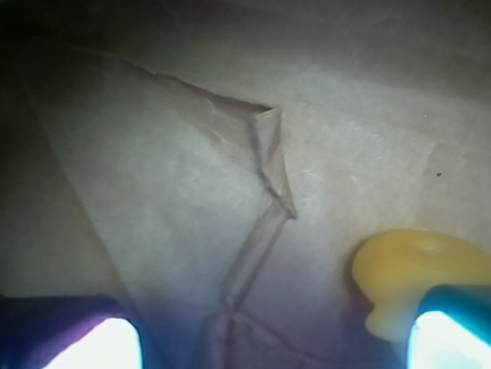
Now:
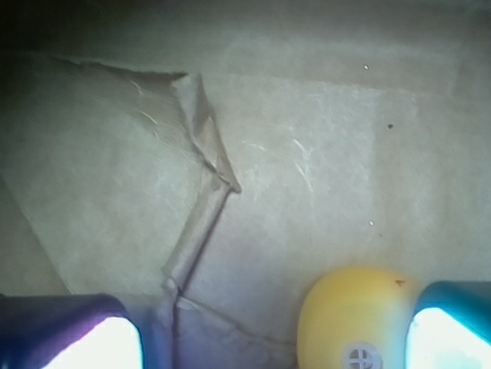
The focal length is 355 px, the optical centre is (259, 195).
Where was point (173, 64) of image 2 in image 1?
[244, 85]
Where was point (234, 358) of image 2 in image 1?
[275, 366]
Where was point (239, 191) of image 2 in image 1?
[296, 218]
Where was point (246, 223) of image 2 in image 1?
[299, 248]
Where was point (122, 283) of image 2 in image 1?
[179, 289]
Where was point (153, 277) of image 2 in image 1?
[210, 289]
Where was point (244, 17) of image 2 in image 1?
[320, 50]
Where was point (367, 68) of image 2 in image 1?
[427, 117]
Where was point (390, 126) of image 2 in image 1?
[439, 174]
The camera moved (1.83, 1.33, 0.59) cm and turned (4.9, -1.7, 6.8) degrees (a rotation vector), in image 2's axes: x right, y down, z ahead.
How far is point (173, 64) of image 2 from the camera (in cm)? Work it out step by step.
In image 1: (244, 85)
Lens distortion: small
Corrected for the turn = (244, 85) rotated by (-4.9, 1.7, -6.8) degrees = (244, 119)
Shift in x = 244 − 173 = 71 px
Pixels from centre = 244 − 259 = -15 px
Depth = (focal length × move right − pixels from centre × move ahead) ÷ shift = (355 × 1.83 − (-15) × 0.59) ÷ 71 = (649.65 − (-8.85)) ÷ 71 = 658.5 ÷ 71 = 9.3 cm
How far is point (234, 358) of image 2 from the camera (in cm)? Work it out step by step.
In image 1: (275, 366)
Lens distortion: small
Corrected for the turn = (275, 366) rotated by (-4.9, 1.7, -6.8) degrees = (310, 402)
Shift in x = 310 − 234 = 76 px
Pixels from centre = 310 − 259 = 51 px
Depth = (focal length × move right − pixels from centre × move ahead) ÷ shift = (355 × 1.83 − 51 × 0.59) ÷ 76 = (649.65 − 30.09) ÷ 76 = 619.56 ÷ 76 = 8.2 cm
